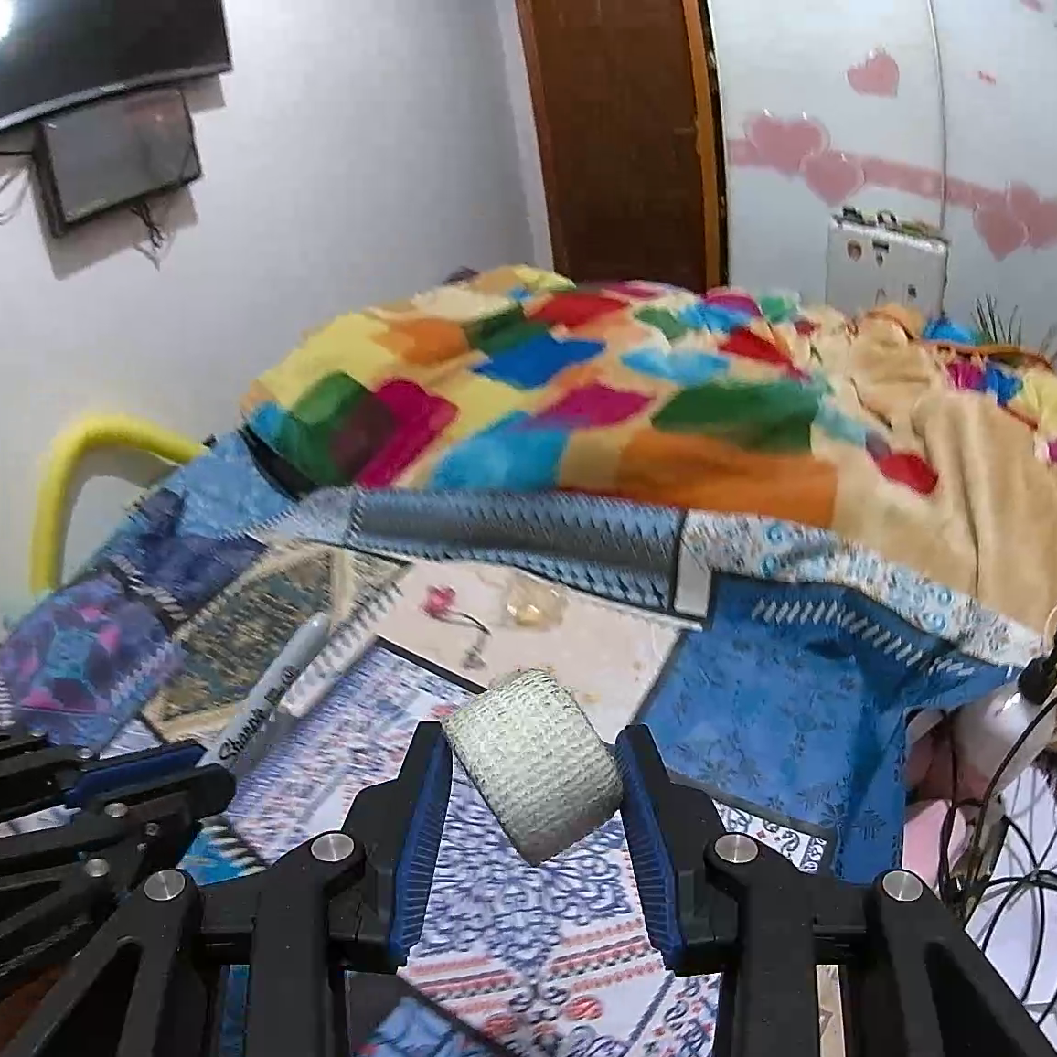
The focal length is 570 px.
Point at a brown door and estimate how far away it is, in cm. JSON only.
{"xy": [616, 136], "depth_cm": 185.7}
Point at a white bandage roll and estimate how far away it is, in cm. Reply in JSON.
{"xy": [534, 767], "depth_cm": 11.1}
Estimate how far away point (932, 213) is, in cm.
112.0
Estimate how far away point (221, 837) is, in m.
0.291
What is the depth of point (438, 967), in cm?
23.1
